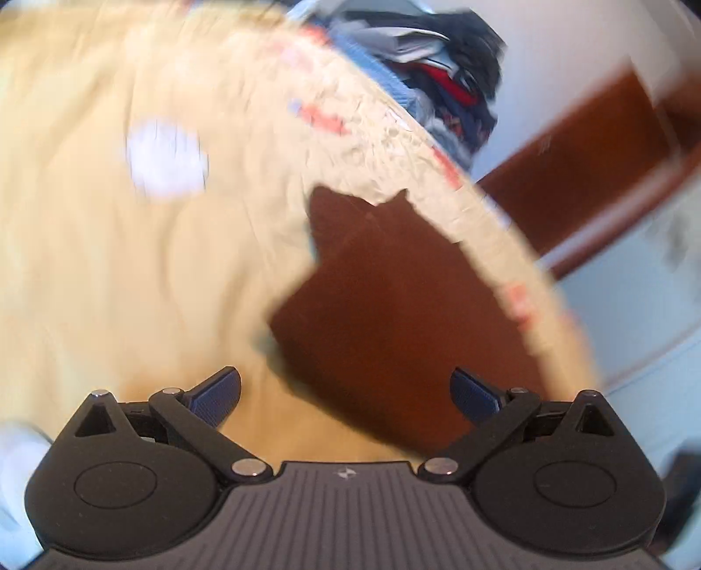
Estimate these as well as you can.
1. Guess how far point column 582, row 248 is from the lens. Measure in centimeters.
137.5 cm
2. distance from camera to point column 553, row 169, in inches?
82.2 in
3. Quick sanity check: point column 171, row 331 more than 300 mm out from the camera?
No
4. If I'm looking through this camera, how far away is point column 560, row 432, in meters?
0.063 m
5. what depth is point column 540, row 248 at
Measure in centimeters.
254.7 cm
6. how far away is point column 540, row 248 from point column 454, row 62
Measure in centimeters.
179.8 cm
